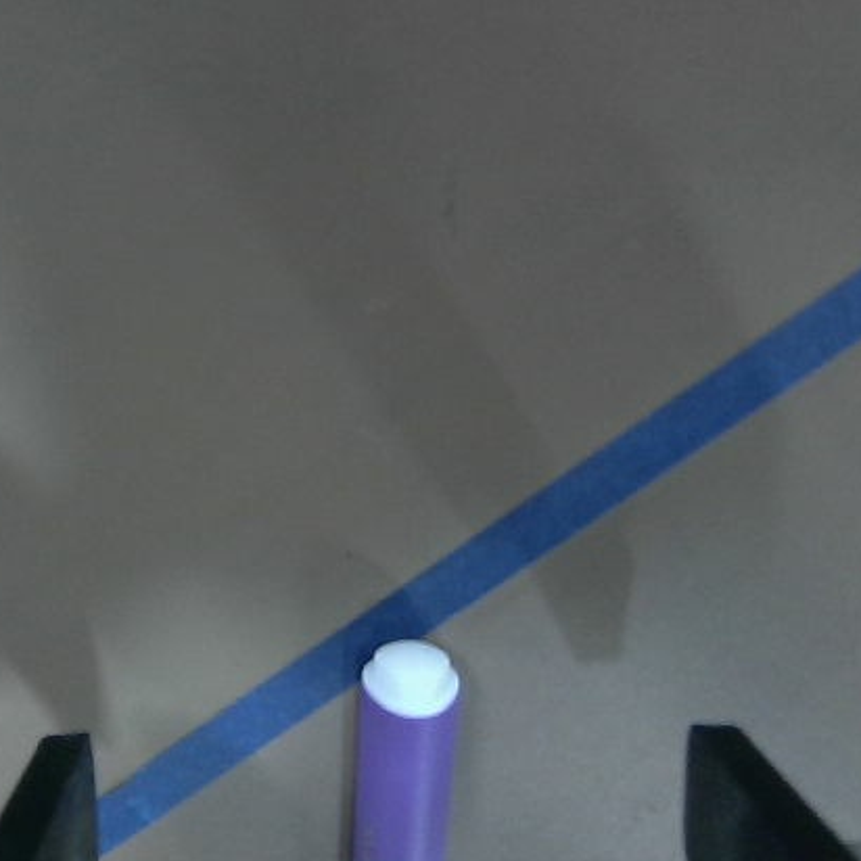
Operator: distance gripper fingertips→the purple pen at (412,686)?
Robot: ~1.8 centimetres
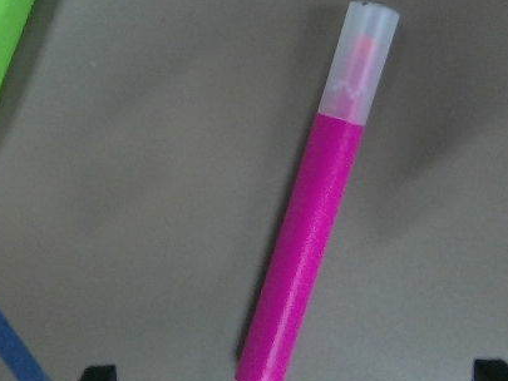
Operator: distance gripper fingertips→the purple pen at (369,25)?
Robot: ~10.3 centimetres
